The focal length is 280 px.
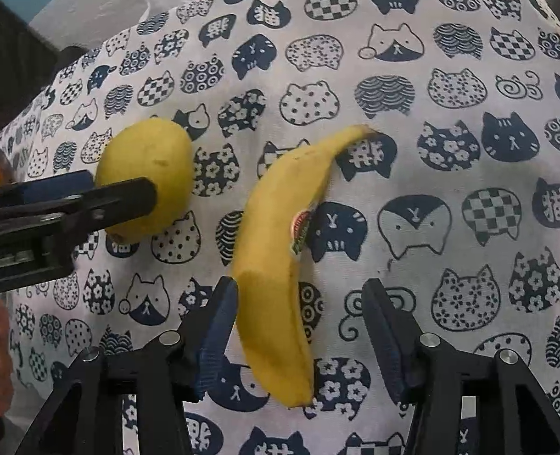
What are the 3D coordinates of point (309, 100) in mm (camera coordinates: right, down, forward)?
(19, -85, 176)

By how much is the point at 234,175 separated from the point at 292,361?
11.9 centimetres

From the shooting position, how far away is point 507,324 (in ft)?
0.373

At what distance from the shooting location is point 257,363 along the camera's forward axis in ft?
0.433

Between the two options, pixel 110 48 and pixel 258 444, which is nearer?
pixel 258 444

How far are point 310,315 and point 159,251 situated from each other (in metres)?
0.113

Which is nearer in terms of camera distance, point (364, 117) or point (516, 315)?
point (516, 315)

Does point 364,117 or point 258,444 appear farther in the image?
point 364,117

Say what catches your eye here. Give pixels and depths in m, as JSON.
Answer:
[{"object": "banana", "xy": [273, 248], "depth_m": 0.137}]

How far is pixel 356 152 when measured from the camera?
0.533 ft

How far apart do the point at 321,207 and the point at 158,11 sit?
720 mm

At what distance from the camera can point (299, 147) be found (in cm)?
17.3

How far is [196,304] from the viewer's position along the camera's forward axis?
0.170m

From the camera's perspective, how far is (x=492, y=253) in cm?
12.5

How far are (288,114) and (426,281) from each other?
135 millimetres

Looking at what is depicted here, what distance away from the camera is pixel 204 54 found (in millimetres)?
203

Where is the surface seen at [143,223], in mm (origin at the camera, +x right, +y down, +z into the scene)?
(-78, -2, 149)

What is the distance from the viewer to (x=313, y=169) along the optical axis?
14.9 centimetres
